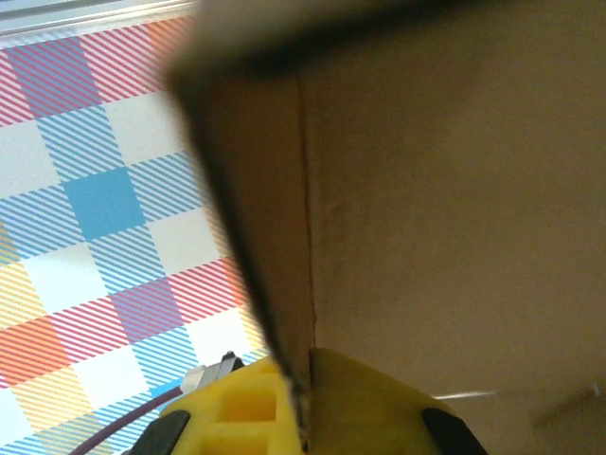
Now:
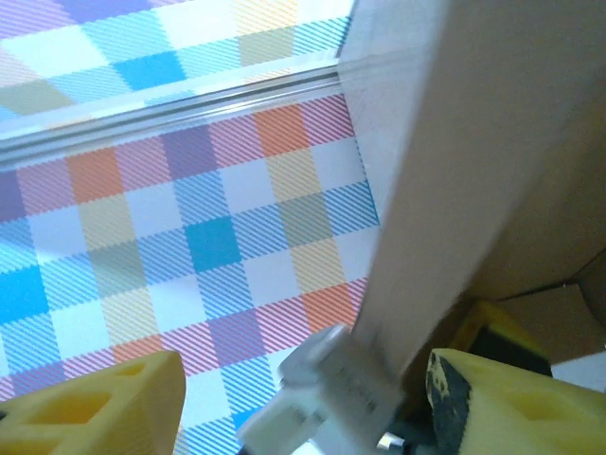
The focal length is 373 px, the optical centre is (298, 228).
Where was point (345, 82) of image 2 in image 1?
out of view
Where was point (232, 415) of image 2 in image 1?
[150, 390]
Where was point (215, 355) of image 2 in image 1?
[123, 333]
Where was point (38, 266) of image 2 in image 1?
out of view
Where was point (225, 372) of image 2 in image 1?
[137, 347]
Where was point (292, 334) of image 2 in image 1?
[213, 301]
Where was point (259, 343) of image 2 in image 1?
[176, 314]
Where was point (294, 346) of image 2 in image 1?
[215, 314]
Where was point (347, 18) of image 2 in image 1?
out of view
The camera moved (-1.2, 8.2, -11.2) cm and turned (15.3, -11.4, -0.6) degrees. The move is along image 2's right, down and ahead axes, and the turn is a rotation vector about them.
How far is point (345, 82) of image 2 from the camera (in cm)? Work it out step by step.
In image 1: out of view, so can't triangulate
Depth by eye ≈ 62.5 cm
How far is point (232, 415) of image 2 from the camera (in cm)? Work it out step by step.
In image 1: (150, 390)
Lens distortion: small
Corrected for the turn = (150, 390) rotated by (-15.3, 11.4, 0.6) degrees = (212, 510)
Parallax in y = 510 - 415 = 95 px
Pixels from centre = 510 - 228 = 282 px
Depth = (focal length × move down - pixels from centre × move ahead) / parallax = (373 × 8.2 - 282 × (-11.2)) / 95 = (3058.6 - (-3158.4)) / 95 = 6217 / 95 = 65.4 cm
